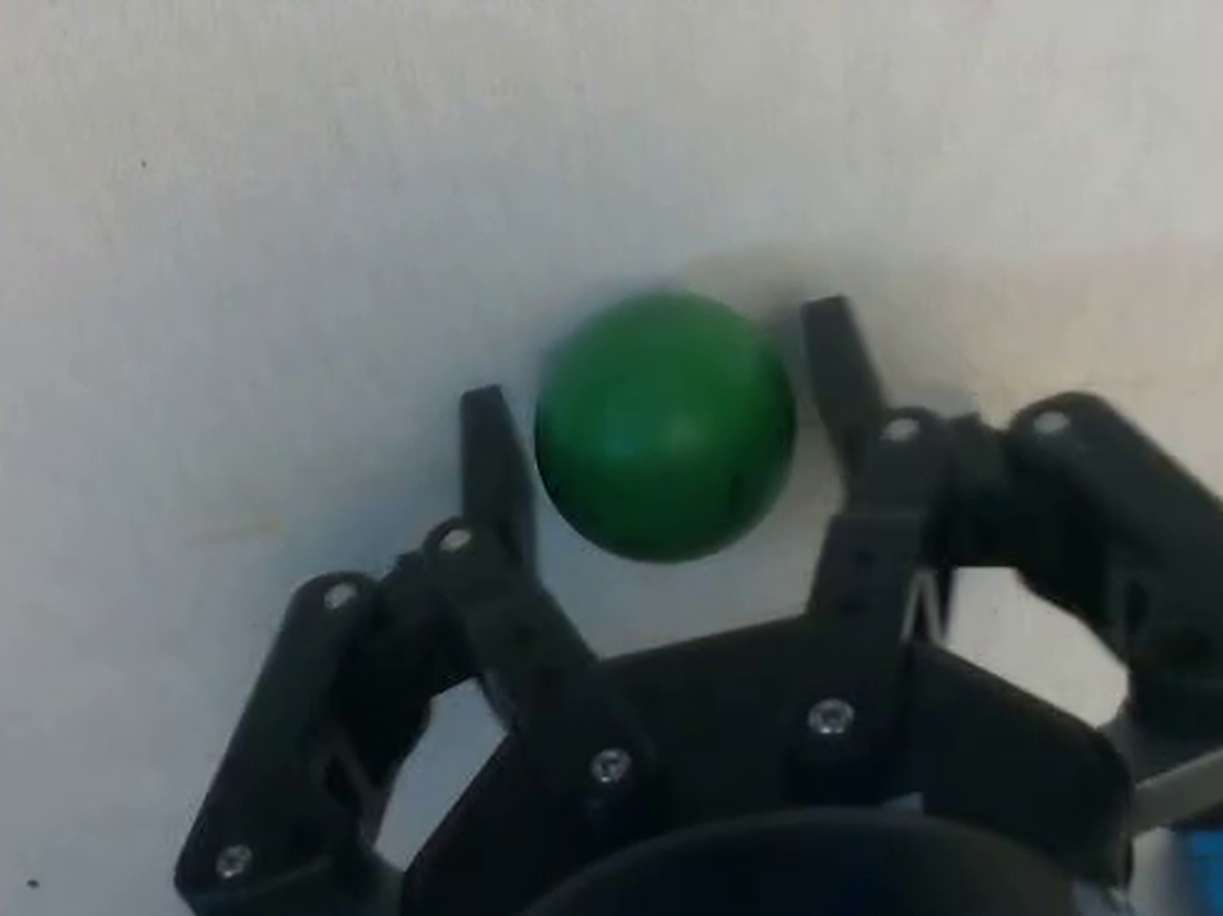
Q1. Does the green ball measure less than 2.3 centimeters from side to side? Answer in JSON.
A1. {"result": false}

